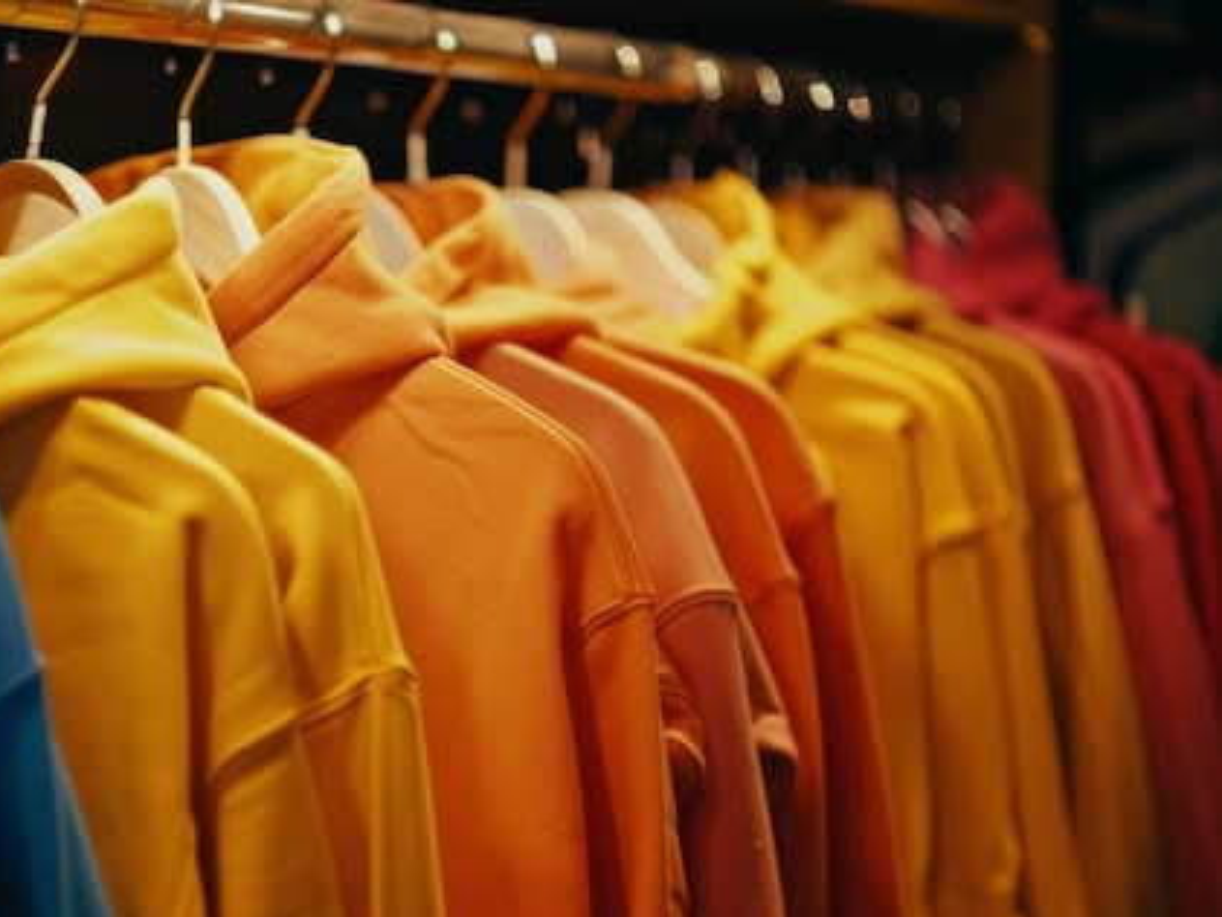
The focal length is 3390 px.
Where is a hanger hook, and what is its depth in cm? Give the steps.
Location: (431, 100)
Endpoints: (410, 184), (448, 27)
Size in the image = √((448 − 410)² + (184 − 27)²) = 162 px
True size ≈ 11.4 cm
Depth = focal length × true size ÷ size in the image = 3390 × 11.4 ÷ 162 = 238.6 cm
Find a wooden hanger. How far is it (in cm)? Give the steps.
Location: (381, 210)
Endpoints: (384, 265), (448, 27)
Size in the image = √((448 − 384)² + (265 − 27)²) = 246 px
True size ≈ 17.0 cm
Depth = focal length × true size ÷ size in the image = 3390 × 17.0 ÷ 246 = 234.3 cm
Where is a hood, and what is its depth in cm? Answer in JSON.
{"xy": [62, 326], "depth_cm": 197.1}
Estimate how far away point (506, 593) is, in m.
2.13
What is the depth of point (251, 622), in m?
1.96
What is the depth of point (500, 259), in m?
2.30
